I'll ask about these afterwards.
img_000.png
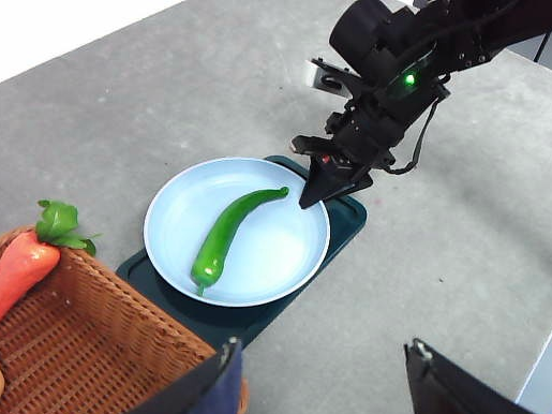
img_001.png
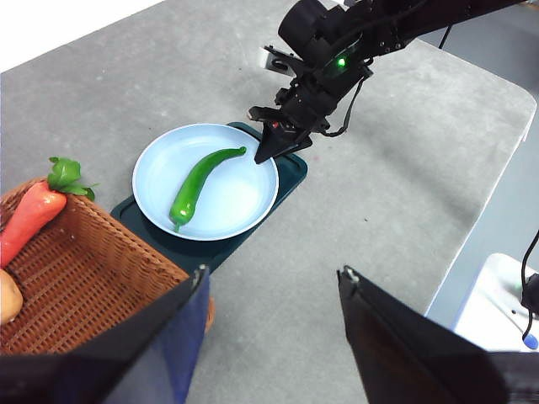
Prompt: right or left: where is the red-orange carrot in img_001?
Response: left

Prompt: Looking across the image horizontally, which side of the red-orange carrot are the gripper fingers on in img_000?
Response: right

